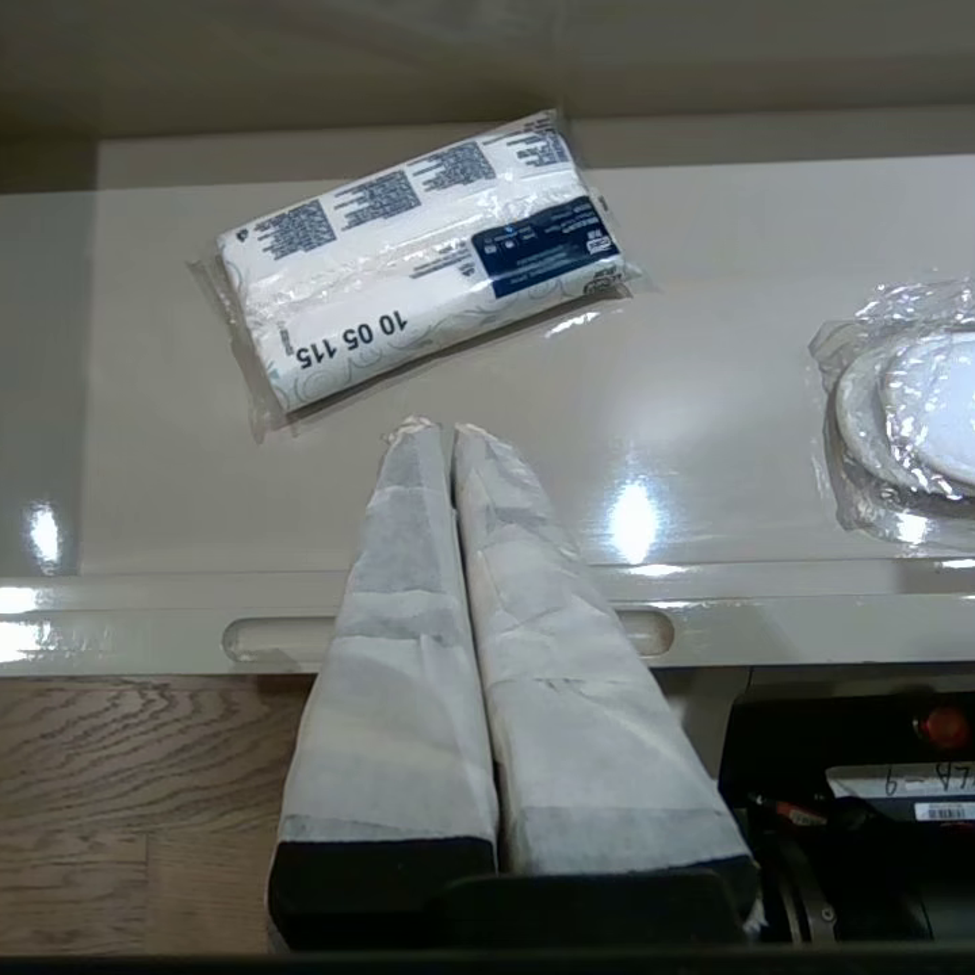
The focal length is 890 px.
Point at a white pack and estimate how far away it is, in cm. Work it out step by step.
Position in the image: (420, 257)
Edge pixels: (376, 172), (445, 351)
Span in the image = √((445 − 376)² + (351 − 172)²) = 192 px
Real span ≈ 10.0 cm
Depth = focal length × real span ÷ span in the image = 890 × 10.0 ÷ 192 = 46.4 cm
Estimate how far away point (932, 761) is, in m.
0.566
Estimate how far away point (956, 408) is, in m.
0.423
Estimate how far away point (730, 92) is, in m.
0.469
